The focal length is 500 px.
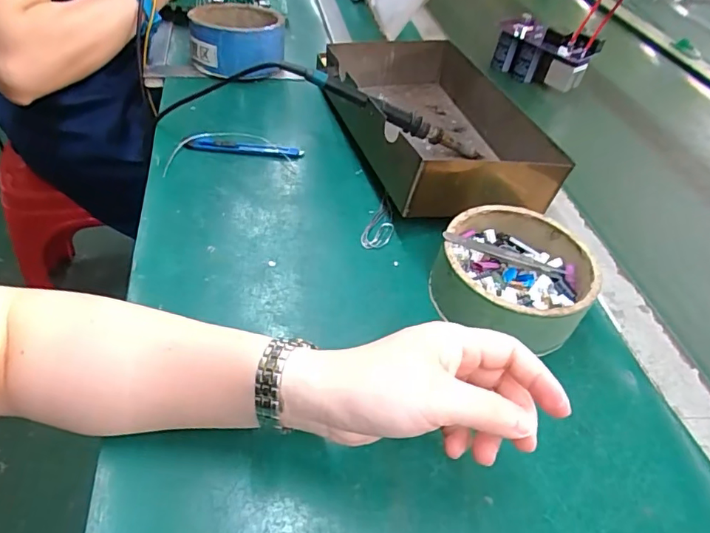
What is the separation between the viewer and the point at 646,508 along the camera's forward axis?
1.058 ft

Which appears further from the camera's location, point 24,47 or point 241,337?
point 24,47

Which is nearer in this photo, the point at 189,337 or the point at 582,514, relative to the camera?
the point at 189,337

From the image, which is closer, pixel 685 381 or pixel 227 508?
pixel 227 508

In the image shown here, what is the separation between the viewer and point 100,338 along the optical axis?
28.8cm

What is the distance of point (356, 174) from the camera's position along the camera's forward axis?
53.8 cm

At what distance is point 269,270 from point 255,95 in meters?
0.32

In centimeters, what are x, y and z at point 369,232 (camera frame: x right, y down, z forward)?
(1.3, -3.2, 47.0)

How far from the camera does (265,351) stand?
0.27 metres

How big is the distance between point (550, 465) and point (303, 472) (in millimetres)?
161

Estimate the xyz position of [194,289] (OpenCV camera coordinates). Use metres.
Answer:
(-0.131, 0.019, 0.404)

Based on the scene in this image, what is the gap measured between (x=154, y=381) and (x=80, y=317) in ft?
0.20

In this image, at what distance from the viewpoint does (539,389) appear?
10.74 inches

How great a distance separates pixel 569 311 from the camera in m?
0.36

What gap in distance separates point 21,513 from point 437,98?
3.486ft

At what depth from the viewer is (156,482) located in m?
0.30

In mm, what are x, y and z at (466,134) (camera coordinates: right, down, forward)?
(134, -160, 610)

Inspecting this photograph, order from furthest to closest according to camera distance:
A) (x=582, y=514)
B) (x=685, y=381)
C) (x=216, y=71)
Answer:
(x=216, y=71), (x=685, y=381), (x=582, y=514)

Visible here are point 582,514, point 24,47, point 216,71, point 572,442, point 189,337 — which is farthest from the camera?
point 216,71

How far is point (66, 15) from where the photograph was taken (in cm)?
56.8

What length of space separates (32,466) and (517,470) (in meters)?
1.06

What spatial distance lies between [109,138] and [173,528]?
732 mm

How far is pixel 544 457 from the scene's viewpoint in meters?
0.34
